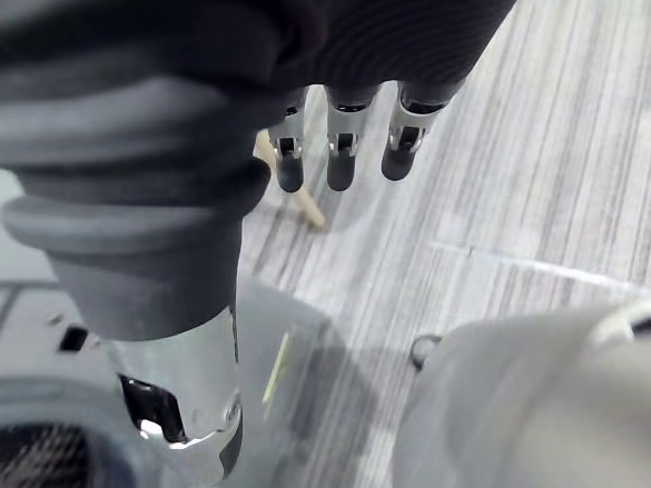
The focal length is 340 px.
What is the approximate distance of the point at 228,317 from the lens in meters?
0.07

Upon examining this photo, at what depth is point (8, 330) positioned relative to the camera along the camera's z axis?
16.1 cm

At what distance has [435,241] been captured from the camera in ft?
1.94

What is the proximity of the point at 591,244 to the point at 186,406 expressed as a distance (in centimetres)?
62.4

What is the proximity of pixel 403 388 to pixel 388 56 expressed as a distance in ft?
1.77

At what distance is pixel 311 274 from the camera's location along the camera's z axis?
0.64 meters

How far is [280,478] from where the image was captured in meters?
0.53

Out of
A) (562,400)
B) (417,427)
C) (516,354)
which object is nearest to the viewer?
(562,400)

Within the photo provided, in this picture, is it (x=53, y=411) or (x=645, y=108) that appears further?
(x=645, y=108)

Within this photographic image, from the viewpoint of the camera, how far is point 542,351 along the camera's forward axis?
0.10m

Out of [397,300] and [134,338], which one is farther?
[397,300]

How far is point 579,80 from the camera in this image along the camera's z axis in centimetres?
61.7

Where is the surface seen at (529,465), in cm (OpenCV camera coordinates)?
(4.6, 5.0, 7.6)

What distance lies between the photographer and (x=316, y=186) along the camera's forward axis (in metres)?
0.70

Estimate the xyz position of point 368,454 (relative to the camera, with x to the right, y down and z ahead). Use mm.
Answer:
(67, 327, 510)

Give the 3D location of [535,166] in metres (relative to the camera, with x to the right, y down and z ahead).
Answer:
(0.348, -0.128, 0.588)

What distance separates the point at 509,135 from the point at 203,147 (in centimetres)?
69.0

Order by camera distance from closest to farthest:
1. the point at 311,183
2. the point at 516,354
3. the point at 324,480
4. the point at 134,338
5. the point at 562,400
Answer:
the point at 134,338
the point at 562,400
the point at 516,354
the point at 324,480
the point at 311,183

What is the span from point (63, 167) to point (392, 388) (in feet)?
1.85

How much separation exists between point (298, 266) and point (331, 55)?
0.60 meters

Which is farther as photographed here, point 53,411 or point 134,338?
point 53,411

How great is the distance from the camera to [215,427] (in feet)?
0.25

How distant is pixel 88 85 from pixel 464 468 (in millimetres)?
153
